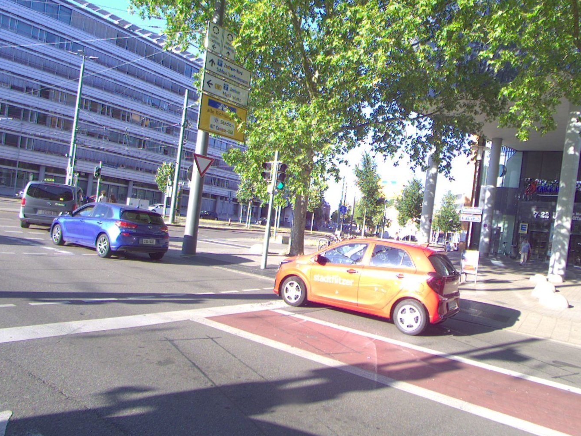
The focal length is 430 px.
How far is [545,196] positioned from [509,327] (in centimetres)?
2971

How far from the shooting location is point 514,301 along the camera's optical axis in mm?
11827

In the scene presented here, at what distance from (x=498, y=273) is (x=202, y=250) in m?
15.9

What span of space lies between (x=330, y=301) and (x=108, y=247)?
6892mm

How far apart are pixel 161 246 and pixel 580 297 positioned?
50.0 feet

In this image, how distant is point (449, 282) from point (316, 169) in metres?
10.1

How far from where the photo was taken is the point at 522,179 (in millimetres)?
36546

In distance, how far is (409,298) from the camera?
7.11m

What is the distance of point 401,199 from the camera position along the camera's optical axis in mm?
45431

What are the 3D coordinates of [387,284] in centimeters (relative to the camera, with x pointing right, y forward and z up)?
(167, 716, -110)

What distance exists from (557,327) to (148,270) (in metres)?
9.53

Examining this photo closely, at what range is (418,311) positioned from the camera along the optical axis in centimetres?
677

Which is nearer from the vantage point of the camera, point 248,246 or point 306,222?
point 306,222

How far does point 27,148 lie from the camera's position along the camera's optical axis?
5617 centimetres

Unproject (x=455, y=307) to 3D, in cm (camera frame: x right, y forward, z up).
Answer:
(295, 731, -153)

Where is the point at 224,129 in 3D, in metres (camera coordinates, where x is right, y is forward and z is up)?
(-2.30, 15.48, 3.01)

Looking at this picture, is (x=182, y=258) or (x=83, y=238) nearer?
(x=83, y=238)

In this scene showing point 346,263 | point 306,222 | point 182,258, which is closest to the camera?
point 346,263

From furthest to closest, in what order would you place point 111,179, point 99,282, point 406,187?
1. point 111,179
2. point 406,187
3. point 99,282

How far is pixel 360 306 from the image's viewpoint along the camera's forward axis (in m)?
7.42

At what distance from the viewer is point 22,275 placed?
27.0 ft

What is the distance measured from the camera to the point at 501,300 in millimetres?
11690
